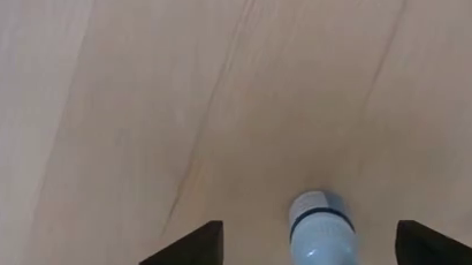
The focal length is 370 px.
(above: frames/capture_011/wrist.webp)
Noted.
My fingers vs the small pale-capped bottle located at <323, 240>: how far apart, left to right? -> 0.2 in to the right
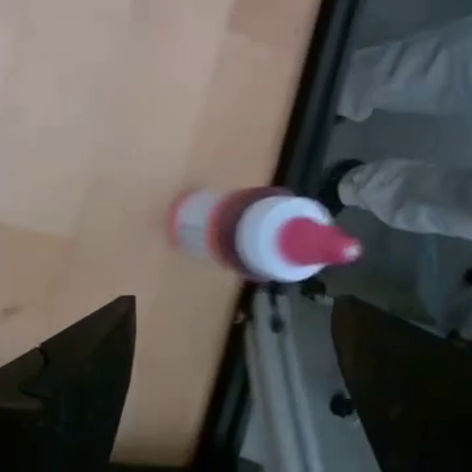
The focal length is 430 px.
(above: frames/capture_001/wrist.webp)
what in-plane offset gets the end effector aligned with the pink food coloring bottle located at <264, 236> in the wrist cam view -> 0.7 in to the right, then 0.3 in up
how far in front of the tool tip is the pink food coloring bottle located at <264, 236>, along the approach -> 1.4 in
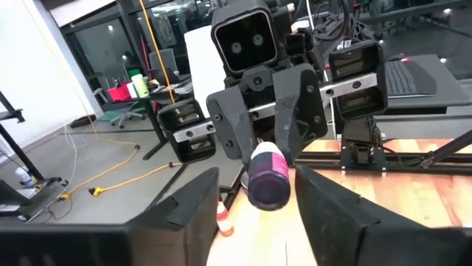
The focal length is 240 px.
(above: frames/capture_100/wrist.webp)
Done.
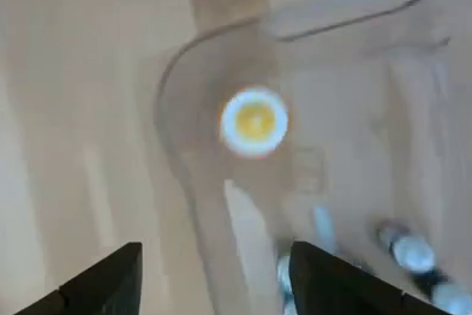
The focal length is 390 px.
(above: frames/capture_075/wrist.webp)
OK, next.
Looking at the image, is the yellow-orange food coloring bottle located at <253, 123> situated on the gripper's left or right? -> right
